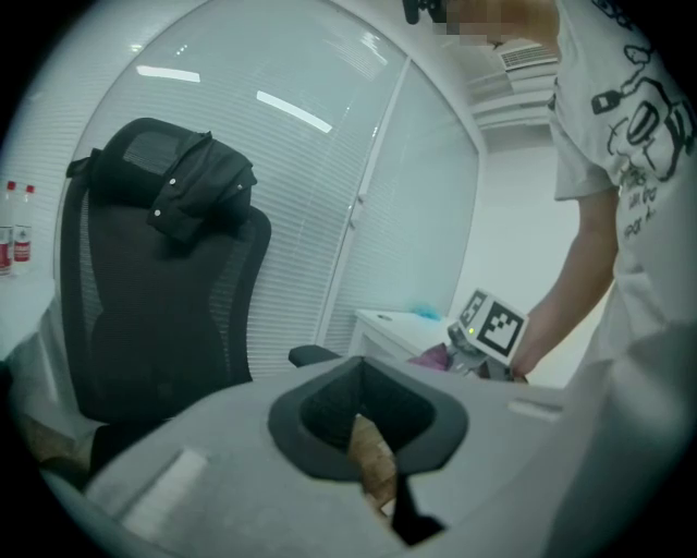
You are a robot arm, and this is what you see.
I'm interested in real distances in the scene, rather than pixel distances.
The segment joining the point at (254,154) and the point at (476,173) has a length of 179 centimeters.
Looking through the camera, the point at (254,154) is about 40 centimeters away.
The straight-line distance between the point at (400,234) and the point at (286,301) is 59 centimeters.
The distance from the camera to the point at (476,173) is 120 centimeters.
